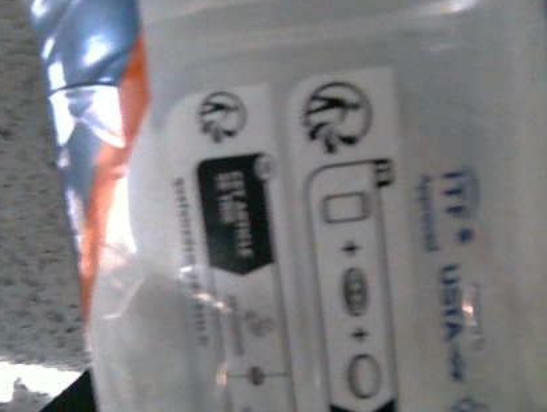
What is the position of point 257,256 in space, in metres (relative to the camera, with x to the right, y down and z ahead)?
(-0.002, 0.006, 0.063)

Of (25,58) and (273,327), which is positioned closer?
(273,327)

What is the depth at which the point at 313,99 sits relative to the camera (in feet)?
0.20

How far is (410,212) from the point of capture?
61 mm

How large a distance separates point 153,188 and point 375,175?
27mm

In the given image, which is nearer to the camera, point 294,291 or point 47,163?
point 294,291

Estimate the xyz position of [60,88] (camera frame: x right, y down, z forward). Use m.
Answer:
(-0.027, -0.015, 0.069)

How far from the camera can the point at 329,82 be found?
0.200 feet

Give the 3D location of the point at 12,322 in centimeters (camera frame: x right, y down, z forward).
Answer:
(-7.2, 3.2, 14.7)

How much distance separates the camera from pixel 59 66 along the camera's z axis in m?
0.07

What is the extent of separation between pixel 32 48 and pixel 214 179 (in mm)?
97

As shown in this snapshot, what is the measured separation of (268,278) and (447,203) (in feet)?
0.07

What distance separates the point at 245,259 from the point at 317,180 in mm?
13

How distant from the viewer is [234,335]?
64 millimetres

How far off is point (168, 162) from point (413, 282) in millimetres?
32

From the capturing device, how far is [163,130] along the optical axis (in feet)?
0.21

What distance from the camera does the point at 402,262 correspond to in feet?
0.20

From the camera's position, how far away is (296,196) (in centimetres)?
6.2

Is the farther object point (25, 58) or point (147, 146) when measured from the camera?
point (25, 58)

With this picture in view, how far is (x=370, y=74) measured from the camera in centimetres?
6.1

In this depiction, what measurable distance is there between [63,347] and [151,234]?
0.10 meters
